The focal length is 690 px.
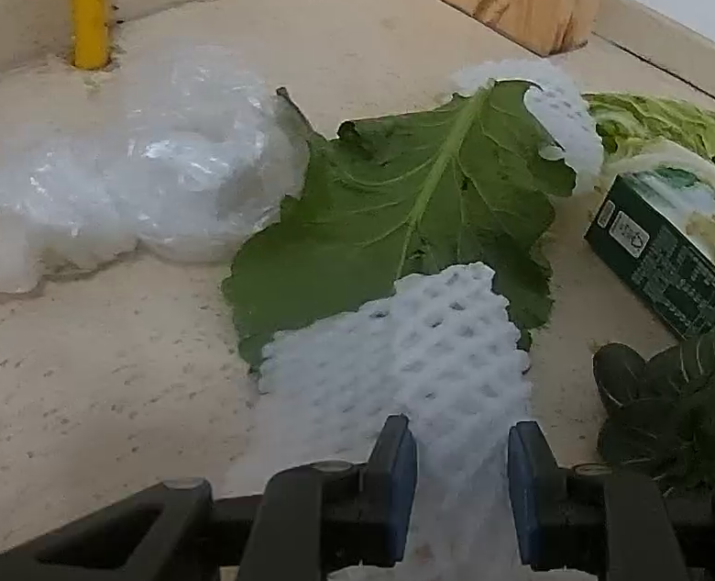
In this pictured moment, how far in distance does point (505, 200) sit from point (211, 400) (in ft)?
0.463

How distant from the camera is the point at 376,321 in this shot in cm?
18.1

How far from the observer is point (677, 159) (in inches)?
11.59

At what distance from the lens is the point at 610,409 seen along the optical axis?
8.90 inches

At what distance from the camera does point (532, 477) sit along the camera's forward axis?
10.7 centimetres

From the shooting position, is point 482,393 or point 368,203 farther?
point 368,203

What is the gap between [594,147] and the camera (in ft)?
0.983

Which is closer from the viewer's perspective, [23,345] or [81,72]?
[23,345]

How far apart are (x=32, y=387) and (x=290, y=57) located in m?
0.246

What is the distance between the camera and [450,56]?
0.422 m

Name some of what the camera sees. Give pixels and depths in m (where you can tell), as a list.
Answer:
- white foam fruit net [397, 363]
- broad green leaf [401, 209]: 0.282 m

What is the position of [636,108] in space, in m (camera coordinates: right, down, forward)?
(0.153, -0.101, 0.351)

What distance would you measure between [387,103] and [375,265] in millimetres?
135

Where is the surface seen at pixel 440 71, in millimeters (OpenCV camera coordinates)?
(48, -132, 400)

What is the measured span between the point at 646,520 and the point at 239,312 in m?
0.162

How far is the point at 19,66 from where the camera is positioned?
1.006 feet

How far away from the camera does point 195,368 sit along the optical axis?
0.211 metres

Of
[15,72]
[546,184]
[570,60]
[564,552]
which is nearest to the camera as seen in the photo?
[564,552]
